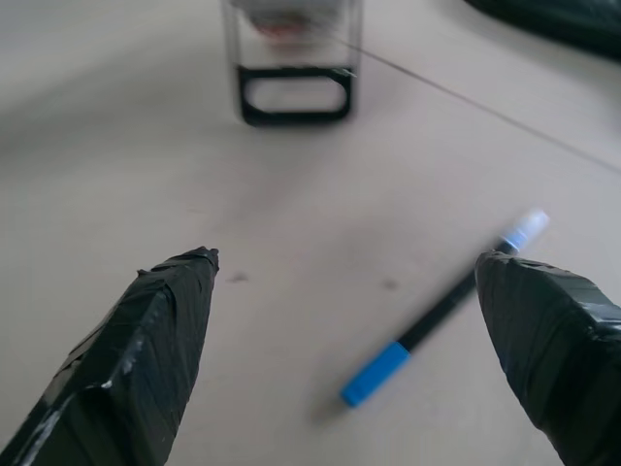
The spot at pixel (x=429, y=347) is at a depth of 160 mm.
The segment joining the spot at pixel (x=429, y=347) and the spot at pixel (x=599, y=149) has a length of 167 mm.
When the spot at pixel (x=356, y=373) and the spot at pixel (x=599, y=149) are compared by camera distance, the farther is the spot at pixel (x=599, y=149).
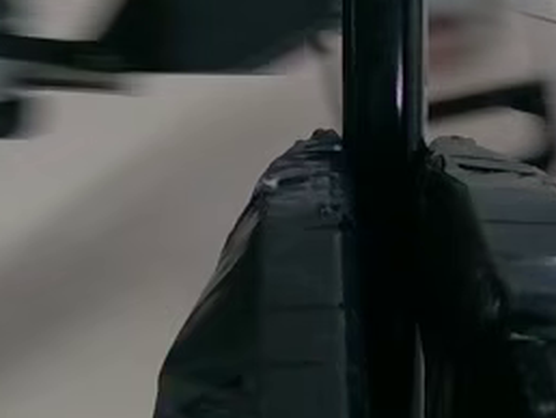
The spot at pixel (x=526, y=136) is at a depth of 307 mm.
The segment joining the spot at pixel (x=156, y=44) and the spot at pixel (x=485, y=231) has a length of 134 mm.
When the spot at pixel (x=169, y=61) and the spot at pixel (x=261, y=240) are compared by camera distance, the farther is the spot at pixel (x=169, y=61).
